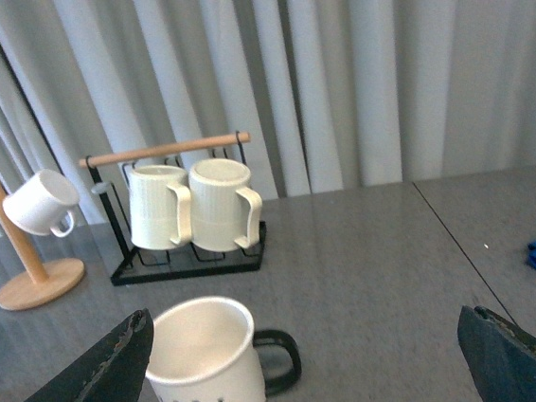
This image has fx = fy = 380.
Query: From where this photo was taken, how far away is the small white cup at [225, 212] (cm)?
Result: approximately 46.2 cm
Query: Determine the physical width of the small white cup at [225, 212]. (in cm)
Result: approximately 8.7 cm
